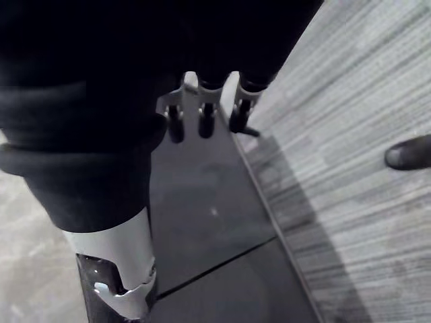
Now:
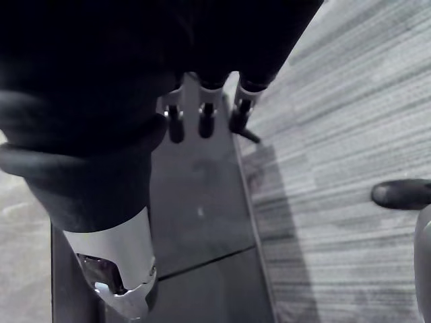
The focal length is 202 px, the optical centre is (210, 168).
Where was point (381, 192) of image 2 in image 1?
[394, 155]
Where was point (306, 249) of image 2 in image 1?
[331, 231]
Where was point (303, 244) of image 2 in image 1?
[327, 226]
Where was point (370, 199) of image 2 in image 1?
[385, 165]
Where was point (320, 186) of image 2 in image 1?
[331, 164]
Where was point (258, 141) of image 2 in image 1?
[258, 135]
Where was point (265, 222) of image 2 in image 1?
[283, 212]
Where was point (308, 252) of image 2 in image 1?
[334, 233]
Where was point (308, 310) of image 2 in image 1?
[347, 293]
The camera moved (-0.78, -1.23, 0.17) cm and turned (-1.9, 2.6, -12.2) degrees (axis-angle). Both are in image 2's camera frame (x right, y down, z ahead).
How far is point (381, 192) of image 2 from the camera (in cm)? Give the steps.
Same point in image 1: (394, 155)
Lens distortion: small
With the camera's turn undone = (394, 155) rotated by (1.9, -2.6, 12.2) degrees = (377, 186)
Disparity in y = 186 - 192 = -6 px, too small to triangulate
Estimated depth ≈ 47.6 cm
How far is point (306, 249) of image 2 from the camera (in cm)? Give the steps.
Same point in image 1: (331, 231)
Lens distortion: small
With the camera's turn undone = (331, 231) rotated by (1.9, -2.6, 12.2) degrees = (303, 245)
Disparity in y = 245 - 249 = -4 px, too small to triangulate
Estimated depth ≈ 56.7 cm
